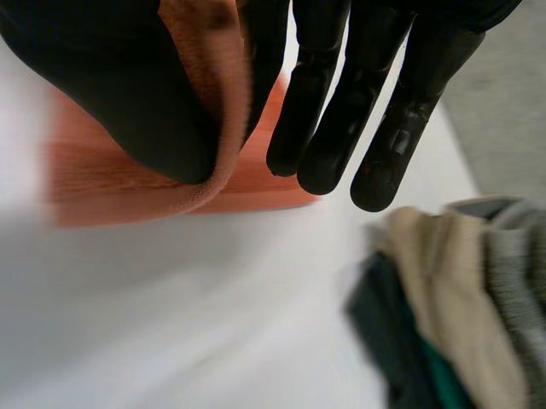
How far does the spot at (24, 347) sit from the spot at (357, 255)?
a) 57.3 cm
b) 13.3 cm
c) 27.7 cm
c

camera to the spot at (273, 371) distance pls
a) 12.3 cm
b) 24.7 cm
b

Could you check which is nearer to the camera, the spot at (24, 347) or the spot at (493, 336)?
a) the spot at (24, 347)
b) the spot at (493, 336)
a

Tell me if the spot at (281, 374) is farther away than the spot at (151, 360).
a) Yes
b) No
a

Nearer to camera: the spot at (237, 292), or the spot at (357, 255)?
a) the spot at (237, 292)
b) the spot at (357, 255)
a

